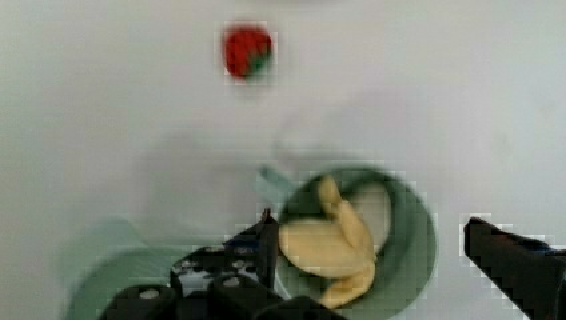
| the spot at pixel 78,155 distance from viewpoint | 349 millimetres |
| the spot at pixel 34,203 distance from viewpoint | 345 millimetres |
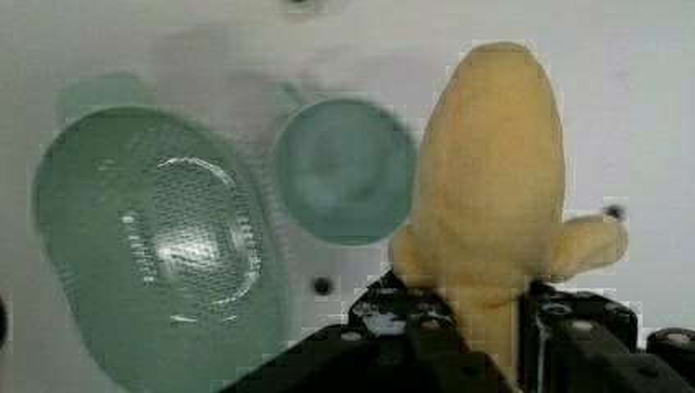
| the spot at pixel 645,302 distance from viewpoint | 443 millimetres |
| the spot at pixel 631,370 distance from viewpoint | 87 millimetres |
